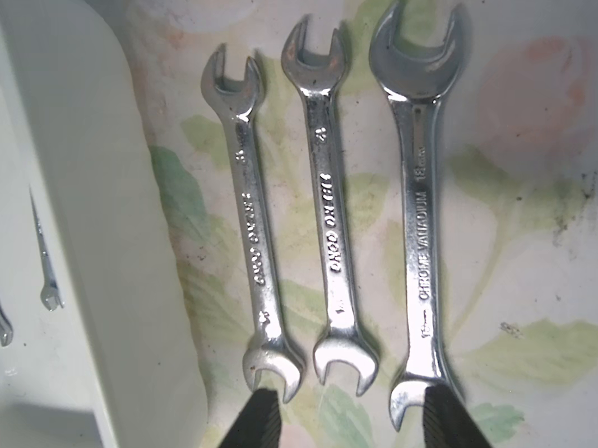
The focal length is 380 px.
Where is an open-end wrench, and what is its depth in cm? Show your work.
Pixel: (416, 79)
Edge pixels: (408, 406), (416, 54)
Span in pixels = √((416 − 408)² + (406 − 54)²) = 352 px
Physical span ≈ 14.3 cm
Depth = focal length × physical span ÷ span in pixels = 380 × 14.3 ÷ 352 = 15.4 cm
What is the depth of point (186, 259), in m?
0.186
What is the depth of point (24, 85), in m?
0.115
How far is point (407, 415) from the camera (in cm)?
17.5
